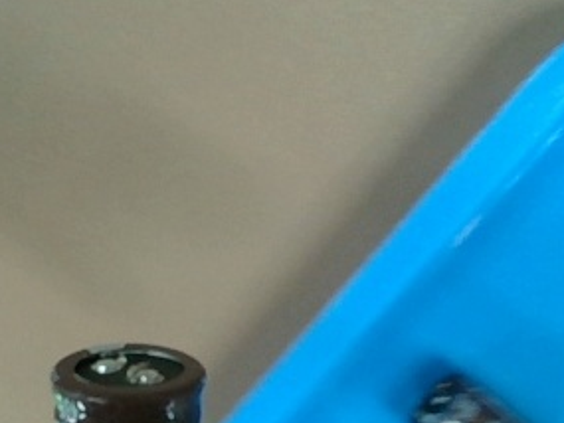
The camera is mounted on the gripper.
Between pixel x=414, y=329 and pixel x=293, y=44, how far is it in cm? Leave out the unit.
11.3
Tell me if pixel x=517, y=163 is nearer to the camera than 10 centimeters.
nope
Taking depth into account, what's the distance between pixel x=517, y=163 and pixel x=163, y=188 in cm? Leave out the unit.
12.8
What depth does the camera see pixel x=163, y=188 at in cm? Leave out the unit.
29.5
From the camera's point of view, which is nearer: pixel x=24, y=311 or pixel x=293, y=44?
pixel x=293, y=44
